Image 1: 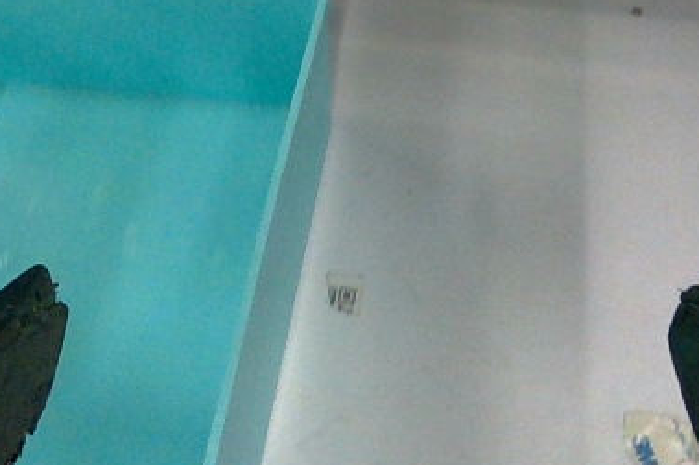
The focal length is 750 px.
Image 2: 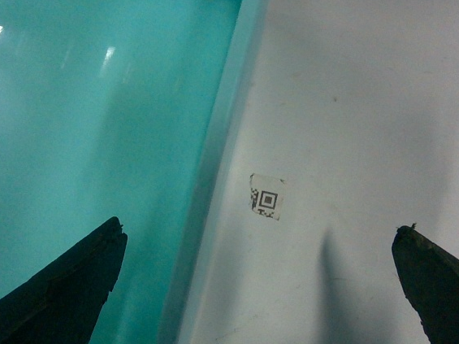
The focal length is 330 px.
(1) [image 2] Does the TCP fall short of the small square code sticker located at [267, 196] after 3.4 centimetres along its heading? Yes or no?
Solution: Yes.
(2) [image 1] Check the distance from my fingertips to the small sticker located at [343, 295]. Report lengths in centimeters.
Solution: 25.4
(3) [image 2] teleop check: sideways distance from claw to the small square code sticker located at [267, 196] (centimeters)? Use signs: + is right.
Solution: 0.9
